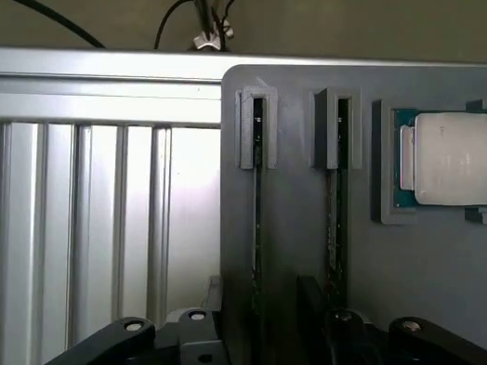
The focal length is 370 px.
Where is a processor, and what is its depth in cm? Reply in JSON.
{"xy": [450, 158], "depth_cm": 16.4}
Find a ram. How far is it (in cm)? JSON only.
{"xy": [336, 192], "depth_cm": 16.3}
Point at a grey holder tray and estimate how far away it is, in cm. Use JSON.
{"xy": [457, 295], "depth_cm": 17.7}
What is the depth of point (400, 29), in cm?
105.9
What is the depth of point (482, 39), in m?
1.063
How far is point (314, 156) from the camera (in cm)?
17.5
